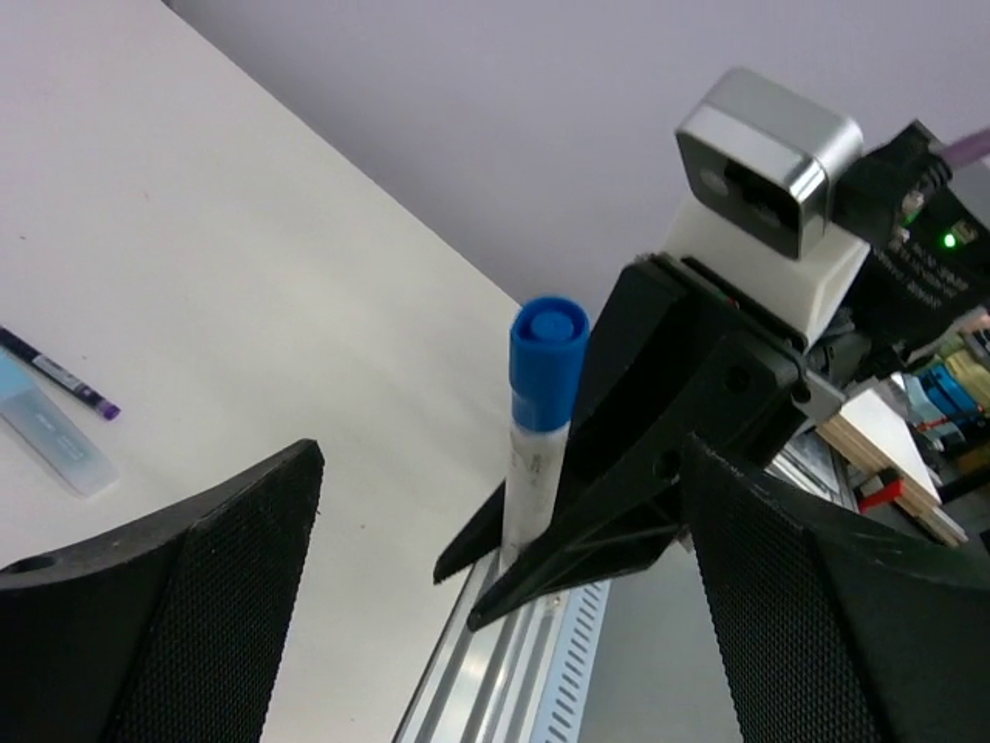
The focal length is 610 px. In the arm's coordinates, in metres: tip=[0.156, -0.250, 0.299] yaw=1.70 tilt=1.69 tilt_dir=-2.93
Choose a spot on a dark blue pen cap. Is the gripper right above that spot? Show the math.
Dark blue pen cap: pixel (548, 336)
Going straight down, the gripper lands at: (497, 450)
Error right in the image ≈ -0.011 m (measured in the arm's xy plane; from this camera angle, the point appears right of the landing spot)
Error up in the image ≈ -0.002 m
Image right, in the arm's axes = (cos(yaw), sin(yaw)) = (cos(1.70), sin(1.70)) = (-0.129, 0.992)
Image up, in the arm's axes = (-sin(yaw), cos(yaw)) = (-0.992, -0.129)
Move = error right · image right + error up · image up = -0.011 · (-0.129, 0.992) + (-0.002) · (-0.992, -0.129) = (0.003, -0.011) m
Goal = tip + move = (0.156, -0.250) + (0.003, -0.011) = (0.159, -0.261) m
Distance to move = √(0.003² + (-0.011)²) = 0.011 m
Lined up (within 0.02 m)? 0.011 < 0.02, so yes
